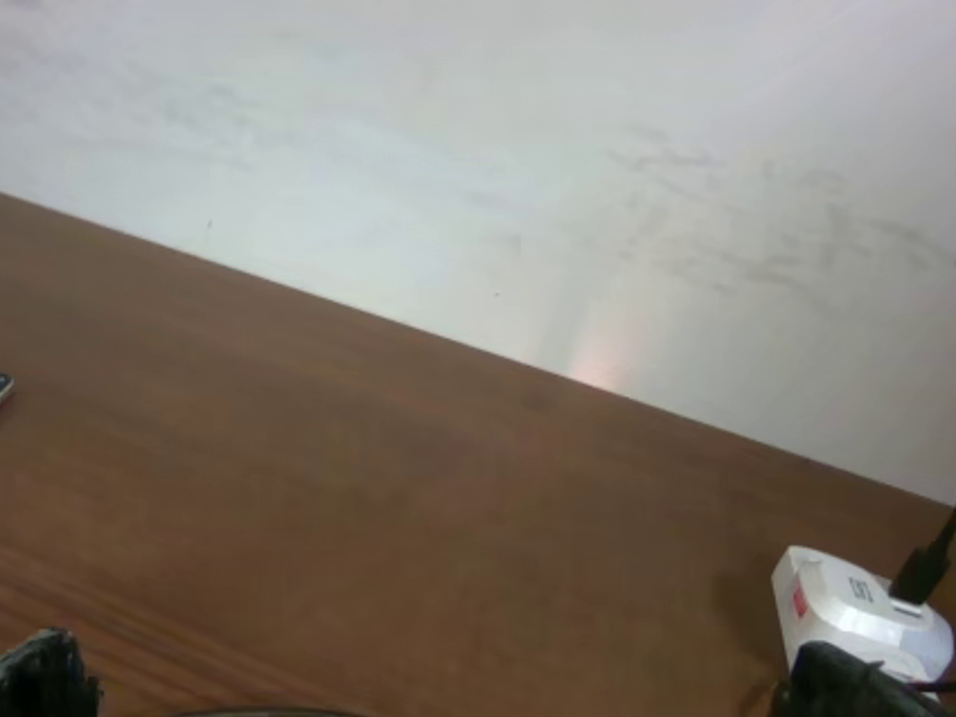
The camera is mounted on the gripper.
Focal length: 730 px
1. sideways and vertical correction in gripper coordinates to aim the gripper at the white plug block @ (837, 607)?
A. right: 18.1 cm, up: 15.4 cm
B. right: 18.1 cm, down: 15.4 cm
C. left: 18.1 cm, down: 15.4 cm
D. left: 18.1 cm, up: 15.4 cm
B
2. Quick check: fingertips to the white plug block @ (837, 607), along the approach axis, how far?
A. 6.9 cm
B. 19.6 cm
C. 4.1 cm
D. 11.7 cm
B
